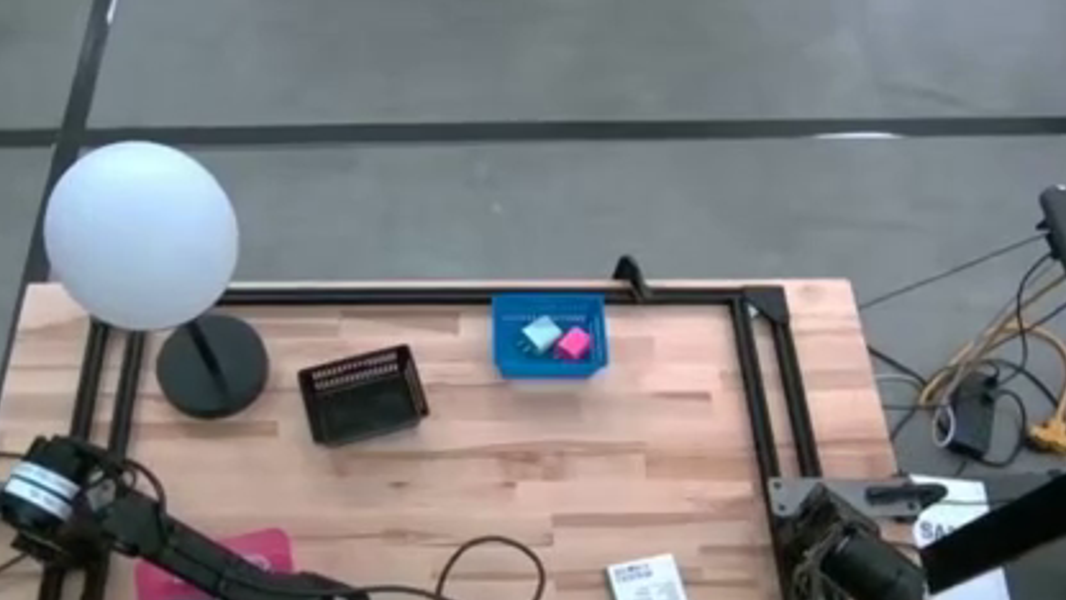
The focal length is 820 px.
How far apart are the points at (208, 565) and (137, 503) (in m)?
0.083
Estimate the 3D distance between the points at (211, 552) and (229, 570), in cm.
2.4
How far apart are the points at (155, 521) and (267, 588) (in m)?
0.122
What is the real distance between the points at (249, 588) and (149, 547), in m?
0.100
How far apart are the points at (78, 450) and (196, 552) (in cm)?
13.4
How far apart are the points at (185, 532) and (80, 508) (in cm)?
27.6
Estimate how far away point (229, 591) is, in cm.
71.4
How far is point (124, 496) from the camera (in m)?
0.671
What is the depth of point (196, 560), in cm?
69.7
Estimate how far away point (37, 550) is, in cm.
89.9
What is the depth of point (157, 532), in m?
0.678
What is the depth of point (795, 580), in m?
0.679
